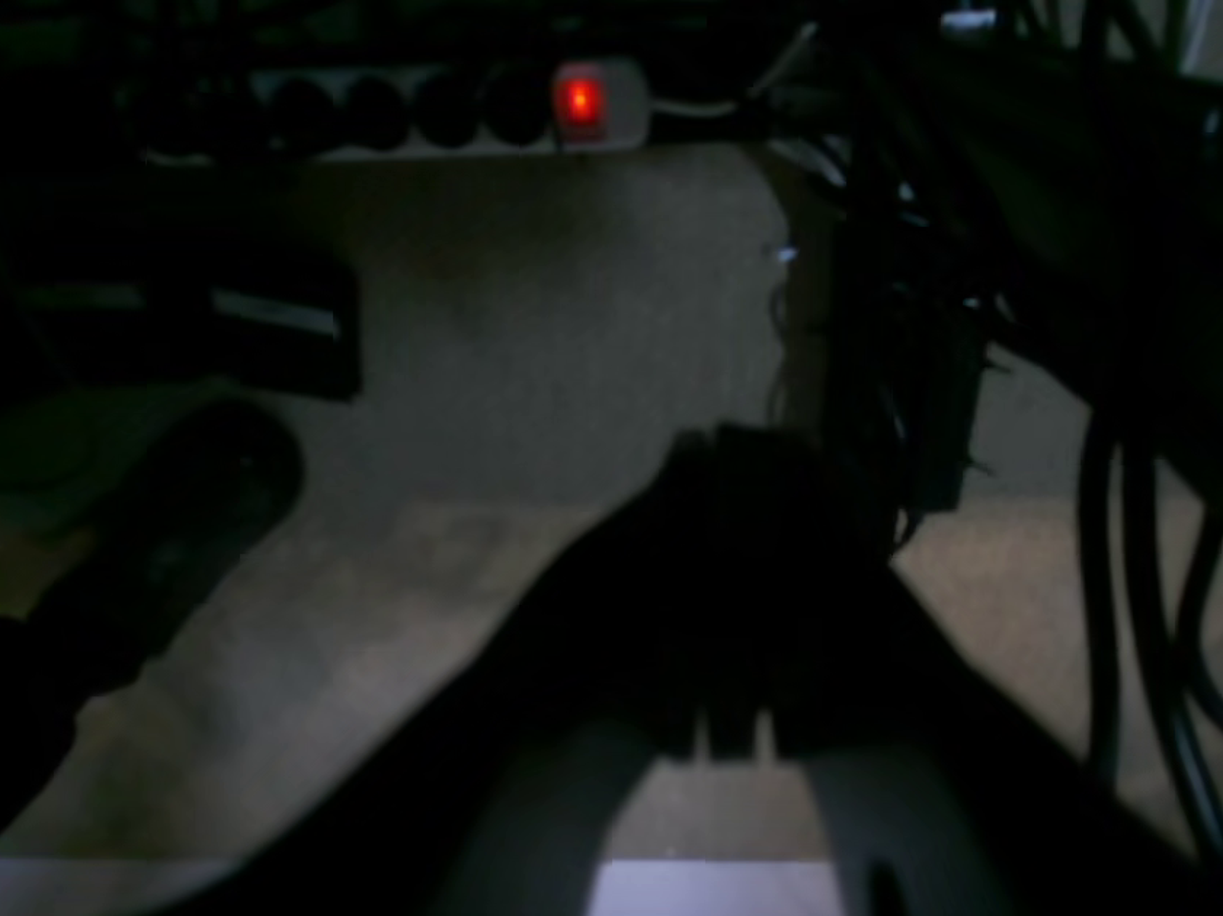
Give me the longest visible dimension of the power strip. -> 0.234 metres.
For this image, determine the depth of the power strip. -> 0.468 metres.
